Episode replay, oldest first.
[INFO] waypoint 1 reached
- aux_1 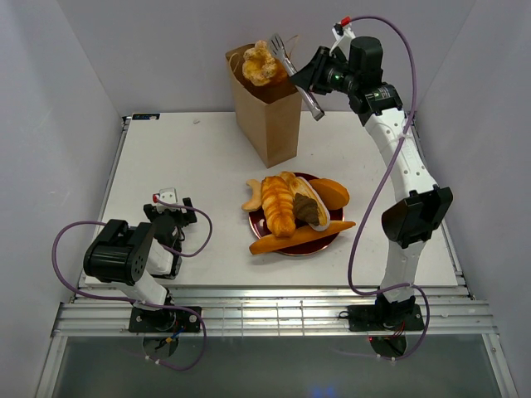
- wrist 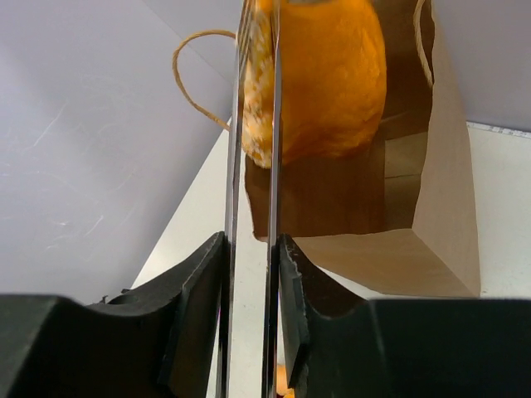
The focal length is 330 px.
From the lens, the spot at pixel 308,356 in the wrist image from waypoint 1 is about 56 millimeters away.
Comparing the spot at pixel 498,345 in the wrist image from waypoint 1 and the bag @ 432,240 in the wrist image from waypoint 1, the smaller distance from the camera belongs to the spot at pixel 498,345 in the wrist image from waypoint 1.
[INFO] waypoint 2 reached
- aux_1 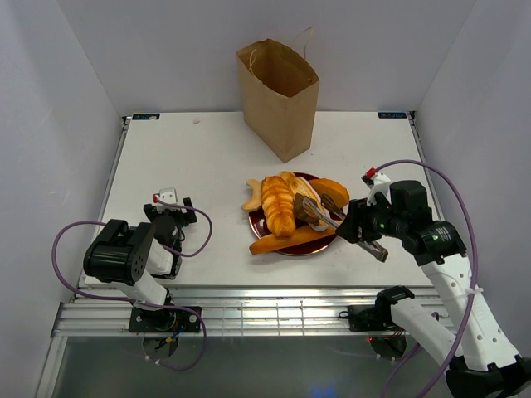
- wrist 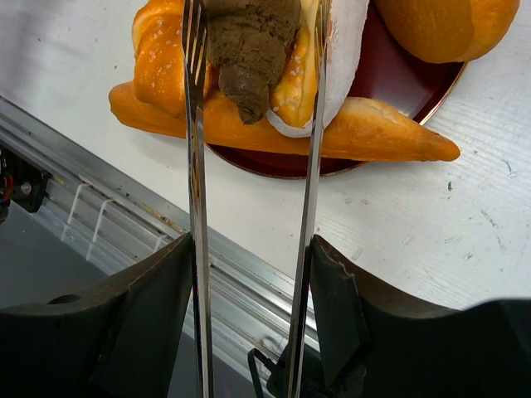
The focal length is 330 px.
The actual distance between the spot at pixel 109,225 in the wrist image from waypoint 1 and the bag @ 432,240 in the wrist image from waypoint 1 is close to 754 millimeters.
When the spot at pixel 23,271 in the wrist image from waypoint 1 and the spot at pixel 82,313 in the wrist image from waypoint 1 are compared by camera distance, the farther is the spot at pixel 23,271 in the wrist image from waypoint 1.
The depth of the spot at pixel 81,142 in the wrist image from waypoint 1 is 682 millimeters.
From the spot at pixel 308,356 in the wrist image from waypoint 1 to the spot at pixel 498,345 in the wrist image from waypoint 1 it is 32 millimeters.
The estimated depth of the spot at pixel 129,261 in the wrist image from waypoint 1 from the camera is 852 millimeters.
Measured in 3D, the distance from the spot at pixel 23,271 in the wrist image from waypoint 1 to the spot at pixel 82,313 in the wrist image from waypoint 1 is 833 millimeters.
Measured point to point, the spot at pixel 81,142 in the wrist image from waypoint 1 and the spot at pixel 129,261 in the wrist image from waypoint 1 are 330 millimeters apart.
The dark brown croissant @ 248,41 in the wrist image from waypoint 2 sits 190 millimeters from the camera.
